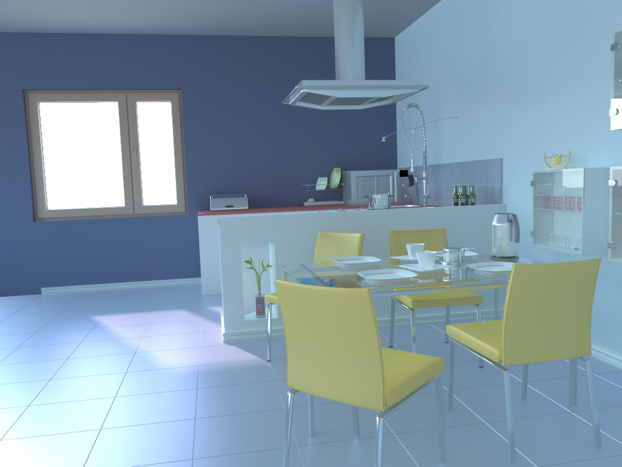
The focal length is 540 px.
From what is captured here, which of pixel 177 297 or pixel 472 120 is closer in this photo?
pixel 472 120

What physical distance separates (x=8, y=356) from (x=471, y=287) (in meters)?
2.81

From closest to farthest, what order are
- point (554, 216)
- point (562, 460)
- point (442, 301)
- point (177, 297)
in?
point (562, 460) → point (442, 301) → point (554, 216) → point (177, 297)

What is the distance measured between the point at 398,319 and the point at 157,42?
11.9ft

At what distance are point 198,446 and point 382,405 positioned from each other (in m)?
0.89

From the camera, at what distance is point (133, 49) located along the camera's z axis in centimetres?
527

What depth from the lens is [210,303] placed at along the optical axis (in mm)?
4601

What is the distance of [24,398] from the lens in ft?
8.61

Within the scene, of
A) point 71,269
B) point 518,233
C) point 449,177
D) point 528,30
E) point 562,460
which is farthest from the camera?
point 71,269

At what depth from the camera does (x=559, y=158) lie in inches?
118

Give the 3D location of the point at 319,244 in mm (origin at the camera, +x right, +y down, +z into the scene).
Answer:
(53, 64, 3267)

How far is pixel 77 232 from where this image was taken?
209 inches

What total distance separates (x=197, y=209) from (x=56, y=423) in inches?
132

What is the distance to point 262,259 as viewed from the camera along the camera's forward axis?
12.5 feet

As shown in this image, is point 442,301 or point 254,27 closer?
point 442,301

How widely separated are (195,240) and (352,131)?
6.59 ft

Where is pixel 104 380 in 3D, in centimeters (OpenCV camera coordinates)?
(-109, 77, 283)

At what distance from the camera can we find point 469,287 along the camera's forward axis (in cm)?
219

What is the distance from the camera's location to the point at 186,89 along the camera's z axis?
17.7 ft

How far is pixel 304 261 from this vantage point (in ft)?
11.5

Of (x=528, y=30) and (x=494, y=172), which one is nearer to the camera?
(x=528, y=30)

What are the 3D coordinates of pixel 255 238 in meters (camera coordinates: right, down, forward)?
(-0.35, 0.03, 3.44)

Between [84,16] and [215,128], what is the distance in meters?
1.52
